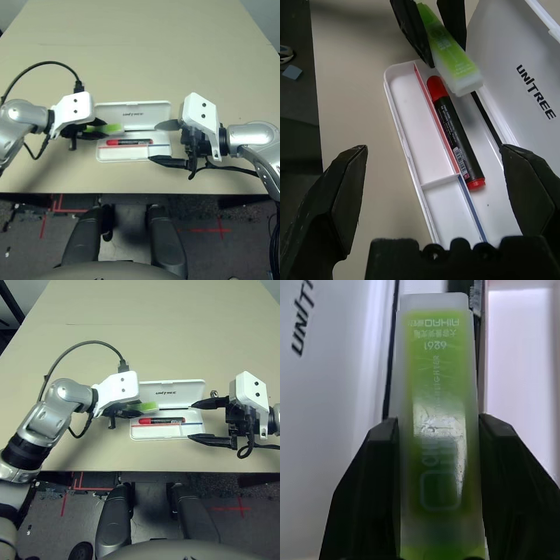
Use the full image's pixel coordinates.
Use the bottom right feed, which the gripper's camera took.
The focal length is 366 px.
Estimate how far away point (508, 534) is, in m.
0.077
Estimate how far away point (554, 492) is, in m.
0.080
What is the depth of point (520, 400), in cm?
17.2
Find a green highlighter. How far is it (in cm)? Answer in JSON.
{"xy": [440, 414], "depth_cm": 10.3}
